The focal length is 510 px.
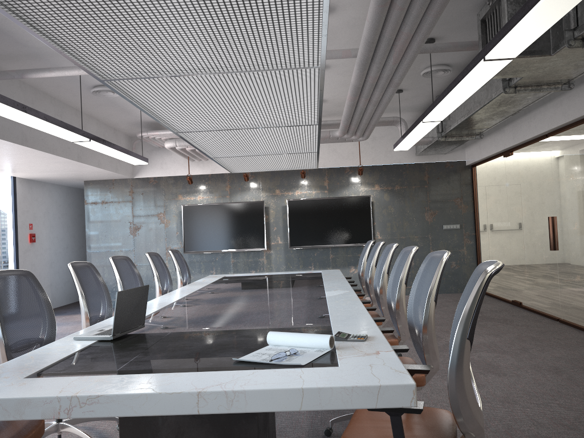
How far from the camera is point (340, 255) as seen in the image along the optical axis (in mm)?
9798

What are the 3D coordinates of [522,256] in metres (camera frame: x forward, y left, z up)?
(7.60, -3.46, -0.56)

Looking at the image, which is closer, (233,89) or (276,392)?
(276,392)

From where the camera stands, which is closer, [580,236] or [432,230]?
[580,236]

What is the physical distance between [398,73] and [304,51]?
239 cm

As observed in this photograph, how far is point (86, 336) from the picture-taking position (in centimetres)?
296

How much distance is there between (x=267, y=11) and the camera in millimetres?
2260

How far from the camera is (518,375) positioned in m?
4.35

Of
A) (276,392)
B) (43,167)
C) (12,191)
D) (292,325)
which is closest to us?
(276,392)

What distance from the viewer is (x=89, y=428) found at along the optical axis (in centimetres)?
359

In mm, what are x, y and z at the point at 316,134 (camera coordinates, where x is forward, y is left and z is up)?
(5219, -256, 868)

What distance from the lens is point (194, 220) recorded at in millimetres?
9812

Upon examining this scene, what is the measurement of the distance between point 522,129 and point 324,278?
359 centimetres

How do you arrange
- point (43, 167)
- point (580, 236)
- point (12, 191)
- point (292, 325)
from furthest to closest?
point (12, 191), point (43, 167), point (580, 236), point (292, 325)

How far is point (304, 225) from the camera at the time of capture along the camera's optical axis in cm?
972

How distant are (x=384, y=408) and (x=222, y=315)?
1947 millimetres

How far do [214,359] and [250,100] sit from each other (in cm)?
206

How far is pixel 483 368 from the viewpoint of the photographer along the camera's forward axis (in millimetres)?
4616

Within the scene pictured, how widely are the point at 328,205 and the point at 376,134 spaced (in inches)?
65.7

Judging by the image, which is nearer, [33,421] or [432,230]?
[33,421]

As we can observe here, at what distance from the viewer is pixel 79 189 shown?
11723mm

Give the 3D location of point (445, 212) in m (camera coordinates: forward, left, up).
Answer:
(9.72, -2.96, 0.13)

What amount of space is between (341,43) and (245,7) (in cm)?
353
